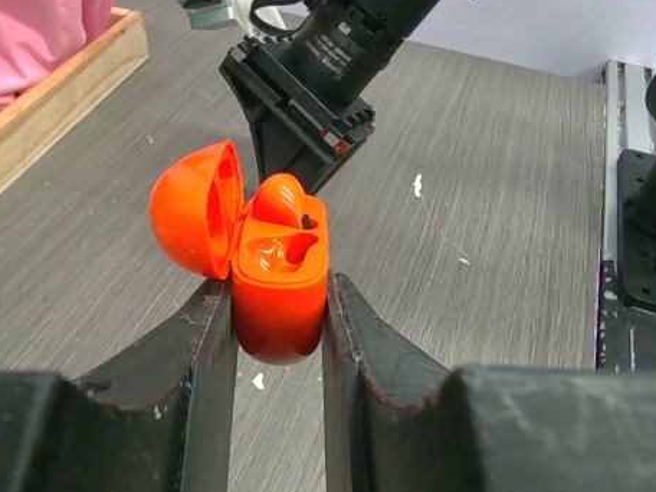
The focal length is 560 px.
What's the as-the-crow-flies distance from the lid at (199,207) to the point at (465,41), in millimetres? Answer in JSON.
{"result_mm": 708}
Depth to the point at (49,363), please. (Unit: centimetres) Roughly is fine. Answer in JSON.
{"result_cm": 34}
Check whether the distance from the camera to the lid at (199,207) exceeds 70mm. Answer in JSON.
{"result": true}
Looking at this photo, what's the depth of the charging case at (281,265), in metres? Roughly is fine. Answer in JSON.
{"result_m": 0.12}
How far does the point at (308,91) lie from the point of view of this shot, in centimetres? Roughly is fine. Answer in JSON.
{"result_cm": 34}
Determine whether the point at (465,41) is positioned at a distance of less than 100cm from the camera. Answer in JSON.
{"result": true}
